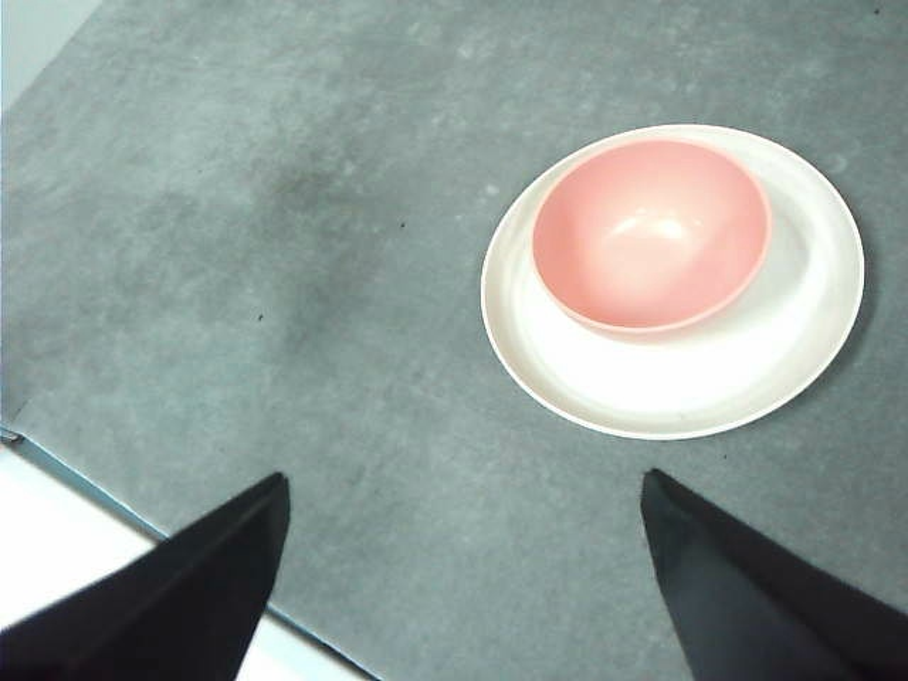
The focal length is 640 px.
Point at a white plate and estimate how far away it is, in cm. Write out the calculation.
Position in the image: (704, 379)
Edge pixels: (481, 282), (863, 282)
Apparent size = 863 - 481 = 382 px
Actual size ≈ 20.1 cm
Depth = focal length * actual size / apparent size = 640 * 20.1 / 382 = 33.7 cm
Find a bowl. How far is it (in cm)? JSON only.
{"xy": [650, 233], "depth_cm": 39.3}
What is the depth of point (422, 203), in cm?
46.1
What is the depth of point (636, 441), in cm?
34.0
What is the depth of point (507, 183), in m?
0.446
